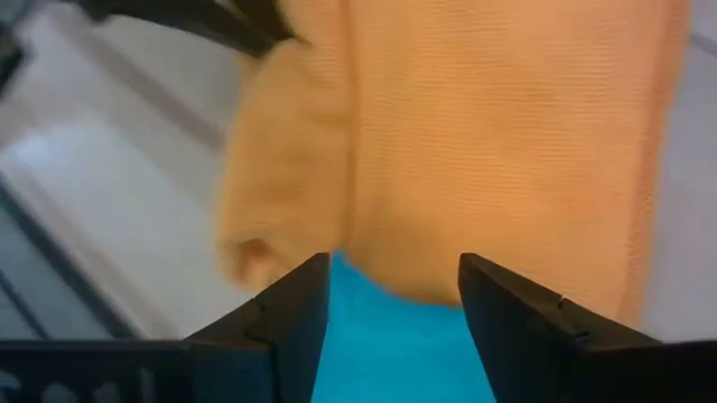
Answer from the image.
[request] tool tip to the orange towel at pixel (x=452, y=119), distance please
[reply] Looks like 7.8 cm.
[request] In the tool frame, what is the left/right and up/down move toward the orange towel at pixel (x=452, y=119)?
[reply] Shift 3.0 cm to the right and 3.5 cm up.
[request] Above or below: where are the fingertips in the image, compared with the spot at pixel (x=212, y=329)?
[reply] In the image, the fingertips are above the spot at pixel (x=212, y=329).
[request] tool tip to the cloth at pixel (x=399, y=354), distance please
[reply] Looks like 7.2 cm.
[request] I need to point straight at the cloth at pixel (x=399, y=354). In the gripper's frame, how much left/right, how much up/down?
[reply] The sideways and vertical offset from the gripper's axis to the cloth at pixel (x=399, y=354) is 0.8 cm to the right and 6.4 cm down.
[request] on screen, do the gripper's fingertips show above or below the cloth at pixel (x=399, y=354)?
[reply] In the picture, the gripper's fingertips are above the cloth at pixel (x=399, y=354).
